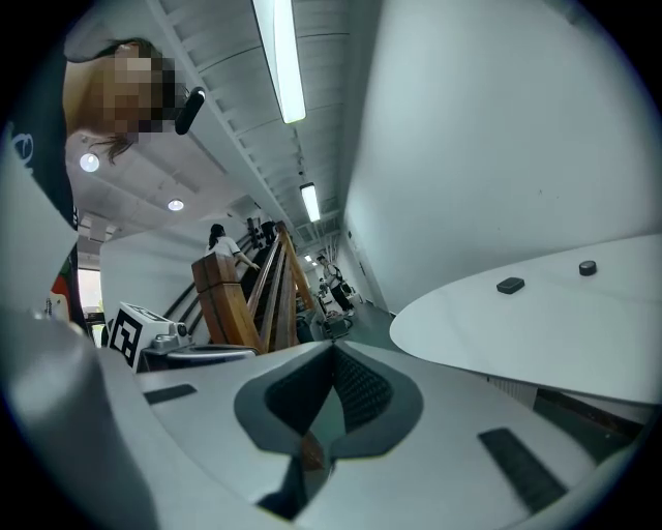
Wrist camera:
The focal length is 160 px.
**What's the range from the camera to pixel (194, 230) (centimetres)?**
233.7 centimetres

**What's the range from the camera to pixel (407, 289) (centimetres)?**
172.0 centimetres

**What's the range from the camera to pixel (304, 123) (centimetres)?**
133.3 centimetres

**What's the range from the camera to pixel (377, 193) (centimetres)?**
151.9 centimetres

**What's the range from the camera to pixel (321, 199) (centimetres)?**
308.8 centimetres

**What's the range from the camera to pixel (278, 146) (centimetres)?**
151.1 centimetres

